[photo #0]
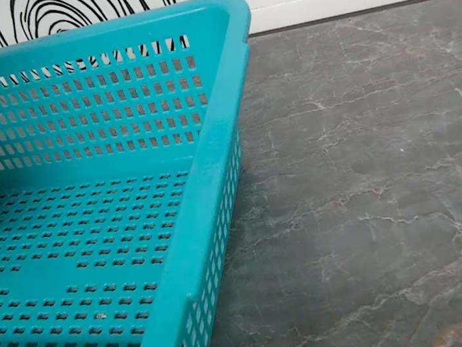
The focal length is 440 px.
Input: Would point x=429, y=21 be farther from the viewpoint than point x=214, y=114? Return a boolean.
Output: true
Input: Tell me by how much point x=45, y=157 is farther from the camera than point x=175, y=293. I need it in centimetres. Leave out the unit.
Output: 23.7
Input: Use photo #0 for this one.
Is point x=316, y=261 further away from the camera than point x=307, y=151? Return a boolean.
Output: false
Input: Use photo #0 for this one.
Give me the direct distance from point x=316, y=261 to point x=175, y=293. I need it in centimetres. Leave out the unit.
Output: 13.1
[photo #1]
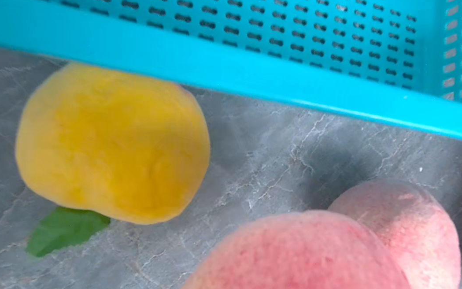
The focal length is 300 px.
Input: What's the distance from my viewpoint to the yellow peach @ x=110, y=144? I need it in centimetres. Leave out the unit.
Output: 12.3
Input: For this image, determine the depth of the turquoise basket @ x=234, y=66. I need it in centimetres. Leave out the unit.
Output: 9.3
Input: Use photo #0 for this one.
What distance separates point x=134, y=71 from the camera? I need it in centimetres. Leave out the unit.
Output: 32.2
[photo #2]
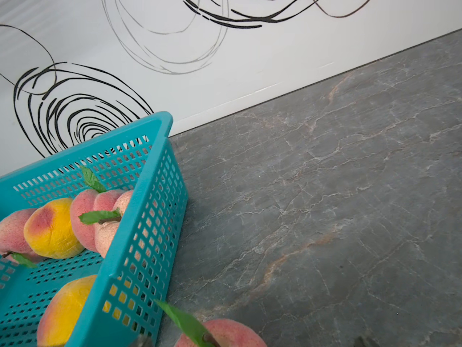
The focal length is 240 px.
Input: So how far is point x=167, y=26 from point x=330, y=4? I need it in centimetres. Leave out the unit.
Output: 26.5
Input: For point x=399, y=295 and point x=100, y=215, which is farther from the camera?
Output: point x=100, y=215
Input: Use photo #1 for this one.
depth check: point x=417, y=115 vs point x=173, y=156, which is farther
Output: point x=173, y=156
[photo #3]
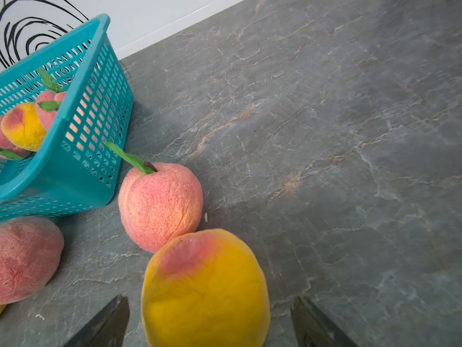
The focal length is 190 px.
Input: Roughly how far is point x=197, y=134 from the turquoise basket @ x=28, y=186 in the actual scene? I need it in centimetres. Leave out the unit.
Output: 16.8
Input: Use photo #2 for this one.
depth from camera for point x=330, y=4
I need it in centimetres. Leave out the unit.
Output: 37.5
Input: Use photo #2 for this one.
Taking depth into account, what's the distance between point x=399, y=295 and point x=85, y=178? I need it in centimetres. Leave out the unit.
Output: 36.4
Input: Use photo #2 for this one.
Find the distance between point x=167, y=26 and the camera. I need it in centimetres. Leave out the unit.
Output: 42.7
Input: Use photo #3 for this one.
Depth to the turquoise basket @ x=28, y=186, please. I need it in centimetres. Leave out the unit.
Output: 13.4
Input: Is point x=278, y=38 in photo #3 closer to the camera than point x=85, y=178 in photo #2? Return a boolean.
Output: true
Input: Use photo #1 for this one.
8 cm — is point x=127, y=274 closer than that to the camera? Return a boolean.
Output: false
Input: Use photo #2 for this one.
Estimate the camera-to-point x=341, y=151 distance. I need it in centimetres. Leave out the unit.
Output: 28.6
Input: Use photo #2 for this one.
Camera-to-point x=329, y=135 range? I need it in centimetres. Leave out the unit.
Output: 31.3
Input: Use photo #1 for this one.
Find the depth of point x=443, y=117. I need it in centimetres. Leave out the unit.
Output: 9.7
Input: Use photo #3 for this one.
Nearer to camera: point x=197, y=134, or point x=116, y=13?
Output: point x=197, y=134
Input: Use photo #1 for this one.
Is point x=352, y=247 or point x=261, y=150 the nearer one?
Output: point x=352, y=247
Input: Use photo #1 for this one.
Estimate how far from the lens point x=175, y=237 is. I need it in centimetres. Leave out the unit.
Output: 18.6
